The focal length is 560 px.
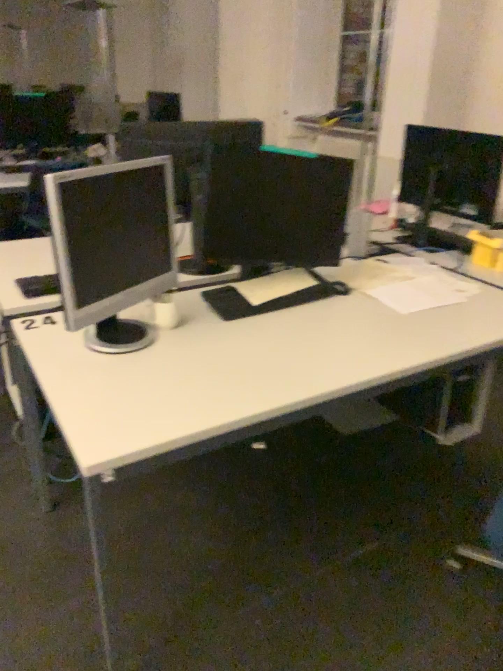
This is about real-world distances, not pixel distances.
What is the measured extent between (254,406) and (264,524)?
2.69 ft

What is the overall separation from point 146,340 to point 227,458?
0.87 m

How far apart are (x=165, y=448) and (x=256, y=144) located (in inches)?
45.7

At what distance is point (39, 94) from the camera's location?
4.15 metres

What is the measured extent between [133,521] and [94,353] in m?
0.72

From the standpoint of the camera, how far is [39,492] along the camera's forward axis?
2.03m

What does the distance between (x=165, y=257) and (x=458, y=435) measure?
1475mm

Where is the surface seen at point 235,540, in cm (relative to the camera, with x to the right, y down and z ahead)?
(-5, 71, 188)

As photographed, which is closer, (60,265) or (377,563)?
(60,265)

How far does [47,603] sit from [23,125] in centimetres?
357

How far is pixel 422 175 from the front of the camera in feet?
8.39

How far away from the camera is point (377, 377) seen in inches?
56.9

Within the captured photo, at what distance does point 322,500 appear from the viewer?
206 centimetres

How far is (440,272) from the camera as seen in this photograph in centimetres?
220

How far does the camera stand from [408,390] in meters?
2.34

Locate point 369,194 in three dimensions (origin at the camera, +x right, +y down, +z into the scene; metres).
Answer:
(0.51, -0.58, 2.41)

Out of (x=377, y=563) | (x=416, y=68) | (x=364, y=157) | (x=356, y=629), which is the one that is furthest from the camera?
(x=416, y=68)

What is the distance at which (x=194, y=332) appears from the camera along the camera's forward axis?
1.63 m

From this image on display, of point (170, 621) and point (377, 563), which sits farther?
point (377, 563)

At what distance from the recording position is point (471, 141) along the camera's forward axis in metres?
2.38

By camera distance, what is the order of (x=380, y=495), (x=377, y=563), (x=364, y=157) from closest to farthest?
1. (x=377, y=563)
2. (x=380, y=495)
3. (x=364, y=157)

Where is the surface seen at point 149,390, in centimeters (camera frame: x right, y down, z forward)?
(-24, 15, 133)

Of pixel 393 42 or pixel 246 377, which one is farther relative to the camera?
pixel 393 42
